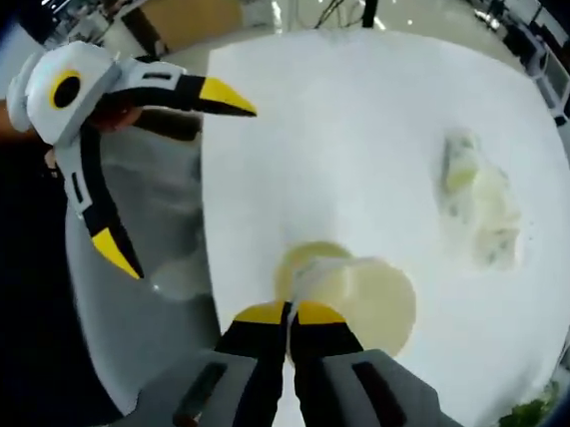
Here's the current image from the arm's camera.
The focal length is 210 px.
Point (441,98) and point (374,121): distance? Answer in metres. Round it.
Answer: I'd say 0.17 m.
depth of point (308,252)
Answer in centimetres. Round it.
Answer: The camera is 25 cm from point (308,252).
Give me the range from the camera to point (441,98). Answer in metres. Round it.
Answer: The camera is 0.26 m from point (441,98).
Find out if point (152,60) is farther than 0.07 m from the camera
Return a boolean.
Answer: true
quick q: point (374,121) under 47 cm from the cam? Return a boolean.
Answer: true
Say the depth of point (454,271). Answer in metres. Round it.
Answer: Somewhere near 0.22 m.
